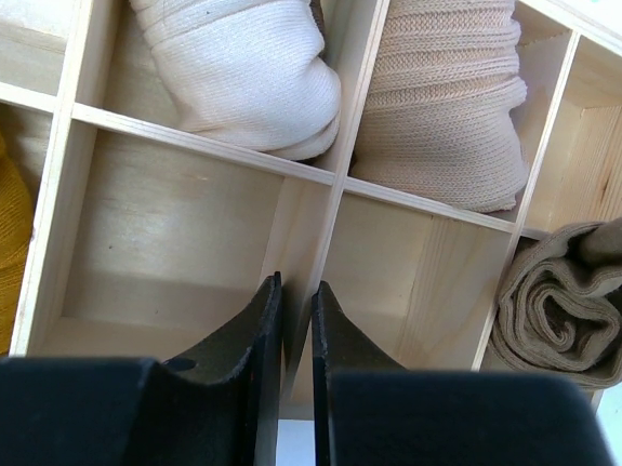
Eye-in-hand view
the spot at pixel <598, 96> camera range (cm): 20.1
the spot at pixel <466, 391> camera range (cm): 3.3
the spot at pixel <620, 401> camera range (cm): 28.1
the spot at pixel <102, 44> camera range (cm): 12.7
